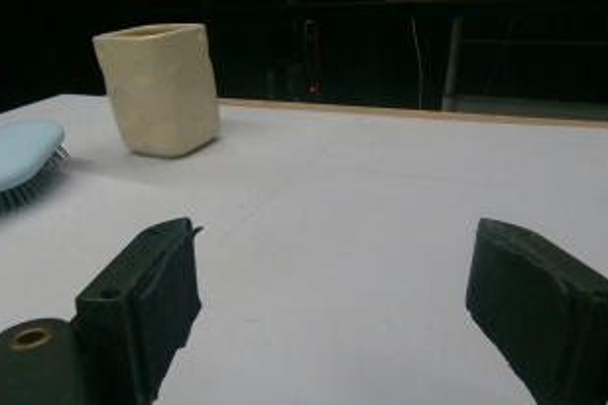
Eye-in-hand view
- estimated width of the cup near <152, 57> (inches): 4
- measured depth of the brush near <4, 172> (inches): 12
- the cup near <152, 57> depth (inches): 14
